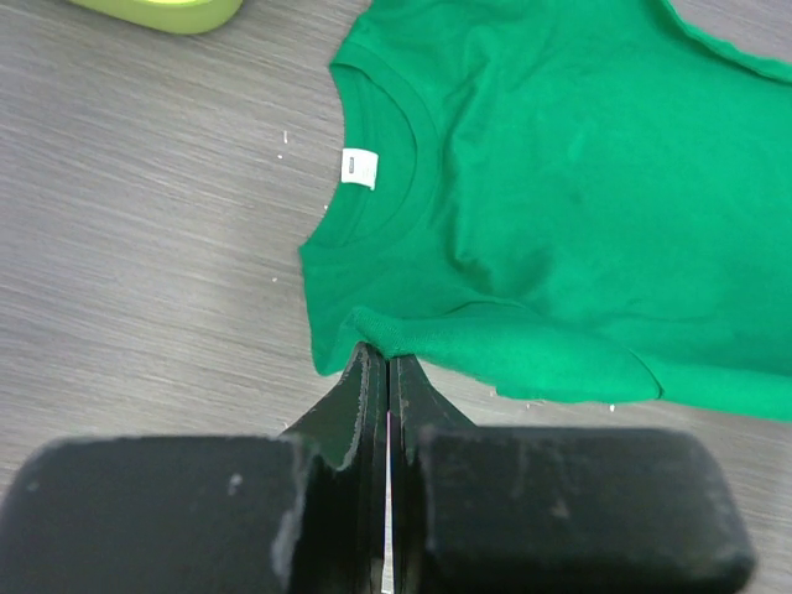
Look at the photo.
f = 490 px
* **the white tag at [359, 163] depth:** 0.398 meters.
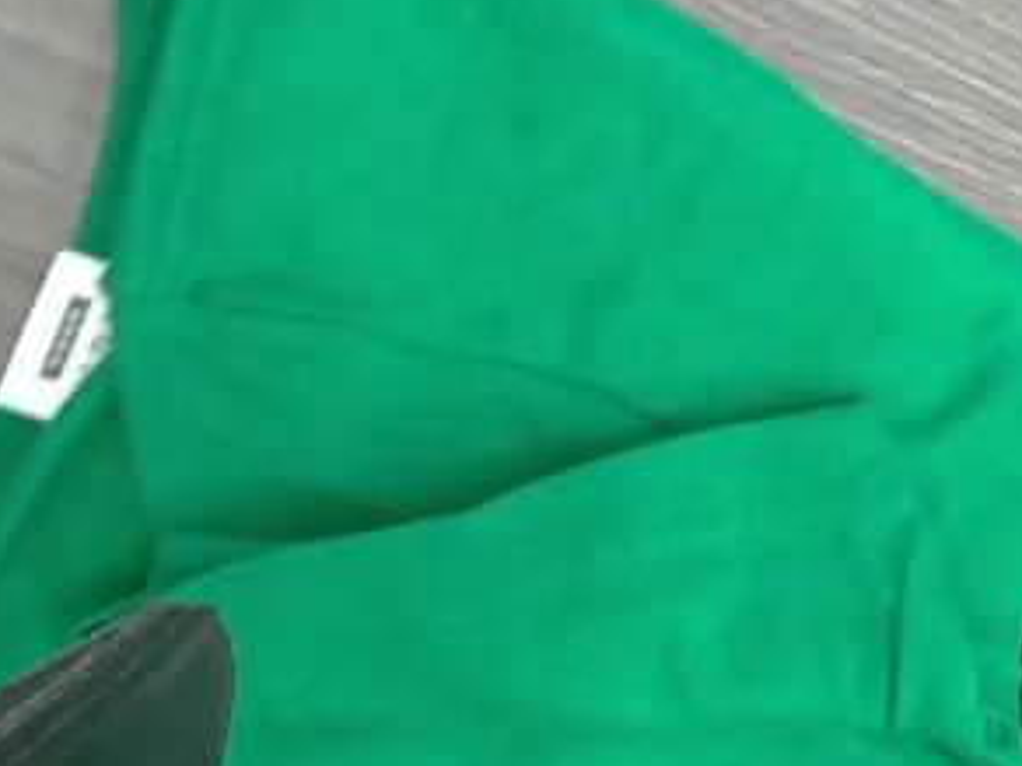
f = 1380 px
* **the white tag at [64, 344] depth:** 0.248 meters.
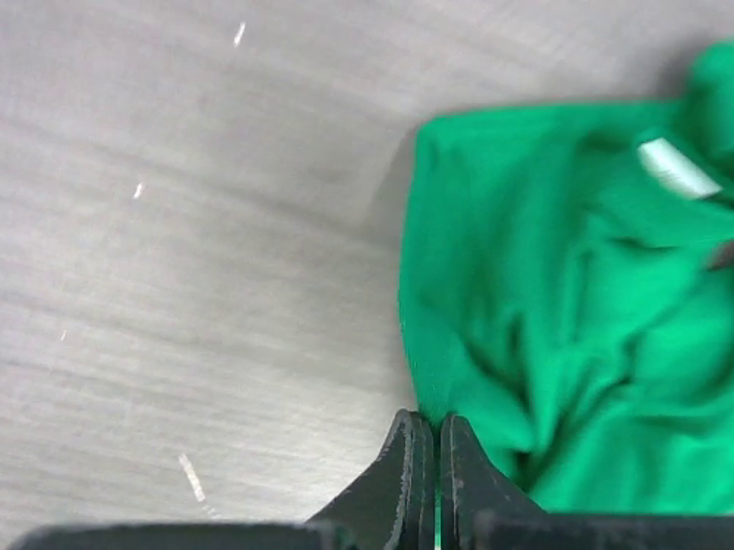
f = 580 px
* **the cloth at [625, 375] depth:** 0.280 meters.
